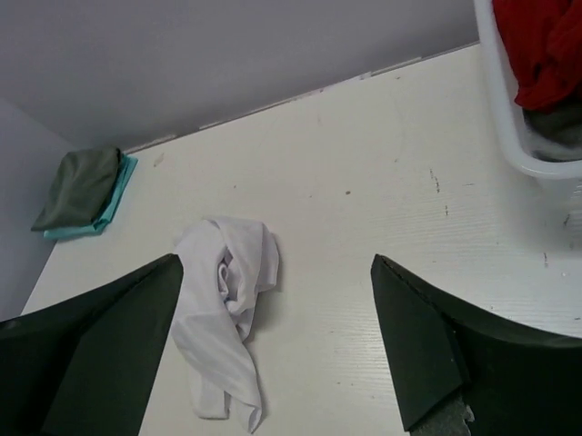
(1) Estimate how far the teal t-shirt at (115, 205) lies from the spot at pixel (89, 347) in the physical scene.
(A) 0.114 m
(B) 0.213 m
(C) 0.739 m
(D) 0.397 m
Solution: (C) 0.739 m
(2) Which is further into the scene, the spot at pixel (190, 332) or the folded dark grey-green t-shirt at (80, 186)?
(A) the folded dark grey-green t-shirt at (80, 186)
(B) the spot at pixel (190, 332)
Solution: (A) the folded dark grey-green t-shirt at (80, 186)
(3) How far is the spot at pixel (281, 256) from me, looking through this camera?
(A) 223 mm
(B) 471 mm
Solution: (B) 471 mm
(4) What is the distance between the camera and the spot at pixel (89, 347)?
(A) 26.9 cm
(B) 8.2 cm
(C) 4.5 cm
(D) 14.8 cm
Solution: (B) 8.2 cm
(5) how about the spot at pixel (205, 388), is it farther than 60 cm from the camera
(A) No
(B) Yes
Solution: (A) No
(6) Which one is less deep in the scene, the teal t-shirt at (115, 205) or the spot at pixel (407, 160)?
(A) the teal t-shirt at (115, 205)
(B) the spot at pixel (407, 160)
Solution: (B) the spot at pixel (407, 160)
